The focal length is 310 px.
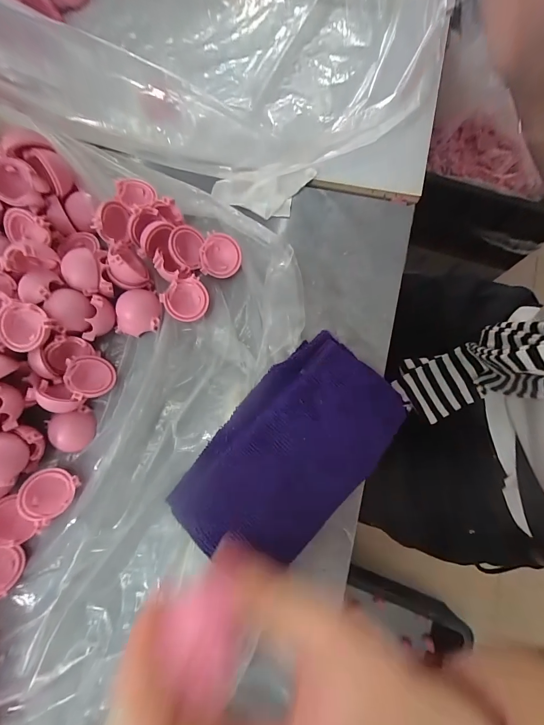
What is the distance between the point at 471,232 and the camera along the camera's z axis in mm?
794

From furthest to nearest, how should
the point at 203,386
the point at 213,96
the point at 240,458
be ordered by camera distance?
the point at 213,96
the point at 203,386
the point at 240,458

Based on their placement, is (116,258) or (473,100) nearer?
(116,258)

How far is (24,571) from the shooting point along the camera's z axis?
189 millimetres

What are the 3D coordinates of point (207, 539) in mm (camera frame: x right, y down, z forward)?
(-37, 101, 174)

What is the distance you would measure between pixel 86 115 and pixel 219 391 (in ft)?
0.677

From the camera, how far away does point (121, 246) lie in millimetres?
212

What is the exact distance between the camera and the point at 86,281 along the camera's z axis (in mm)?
202

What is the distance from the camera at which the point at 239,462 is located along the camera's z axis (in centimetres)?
18.5

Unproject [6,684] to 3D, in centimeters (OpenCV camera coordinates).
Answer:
(-15.6, 19.0, 18.0)

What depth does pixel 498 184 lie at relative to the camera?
71.1cm

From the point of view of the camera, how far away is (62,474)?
0.197 m

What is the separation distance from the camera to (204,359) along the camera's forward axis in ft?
0.704

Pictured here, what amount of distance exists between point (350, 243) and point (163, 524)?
0.778 ft

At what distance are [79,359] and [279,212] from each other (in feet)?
0.589

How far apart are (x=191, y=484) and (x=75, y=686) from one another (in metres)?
0.126

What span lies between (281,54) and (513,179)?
0.718 metres

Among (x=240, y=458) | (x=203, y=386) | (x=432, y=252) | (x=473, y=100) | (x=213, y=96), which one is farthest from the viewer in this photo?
(x=432, y=252)

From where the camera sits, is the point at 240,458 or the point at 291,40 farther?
the point at 291,40

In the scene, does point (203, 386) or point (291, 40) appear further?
point (291, 40)

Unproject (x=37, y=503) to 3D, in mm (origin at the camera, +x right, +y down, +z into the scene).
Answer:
(-146, 88, 191)

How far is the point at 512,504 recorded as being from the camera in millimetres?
282

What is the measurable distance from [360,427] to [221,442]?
0.090 meters
